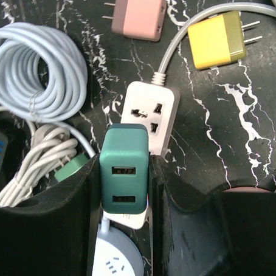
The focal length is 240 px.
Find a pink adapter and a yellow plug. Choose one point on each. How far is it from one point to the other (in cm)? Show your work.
Pink adapter: pixel (137, 13), depth ~ 22.4 cm
Yellow plug: pixel (221, 39), depth ~ 20.6 cm
Gap across the image ~ 7.9 cm
Depth gap = 22.4 - 20.6 = 1.8 cm
Straight-line distance = sqrt(gap across the image**2 + depth gap**2) = sqrt(7.9**2 + 1.8**2) = 8.1 cm
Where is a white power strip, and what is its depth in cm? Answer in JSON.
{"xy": [151, 115], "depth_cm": 23.4}
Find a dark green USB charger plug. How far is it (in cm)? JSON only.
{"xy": [124, 166], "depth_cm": 12.9}
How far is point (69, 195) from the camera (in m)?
0.081
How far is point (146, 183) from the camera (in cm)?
13.3
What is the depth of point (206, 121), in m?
0.249
